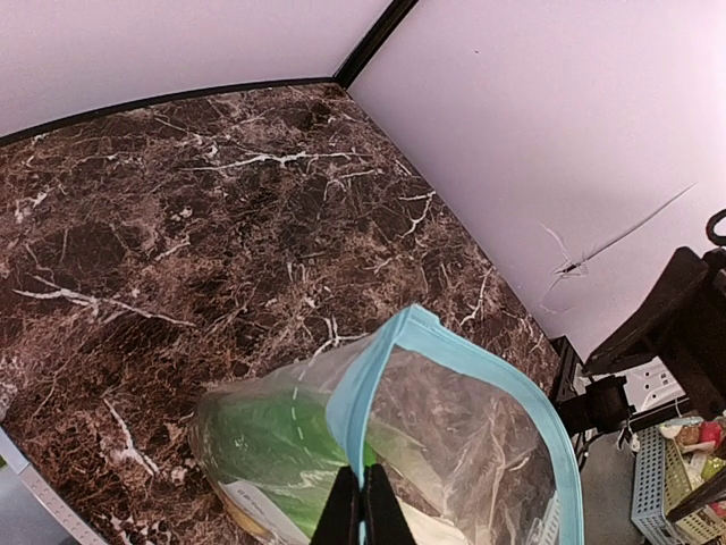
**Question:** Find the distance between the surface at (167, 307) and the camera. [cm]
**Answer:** 32.2 centimetres

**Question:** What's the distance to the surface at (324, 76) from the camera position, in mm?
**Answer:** 727 millimetres

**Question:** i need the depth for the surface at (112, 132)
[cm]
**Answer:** 36.7 centimetres

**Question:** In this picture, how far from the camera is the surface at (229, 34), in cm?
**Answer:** 44.7 centimetres

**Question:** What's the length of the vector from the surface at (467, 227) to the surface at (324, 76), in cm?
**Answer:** 42.8 centimetres

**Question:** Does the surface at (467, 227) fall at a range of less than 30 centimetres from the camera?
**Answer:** no

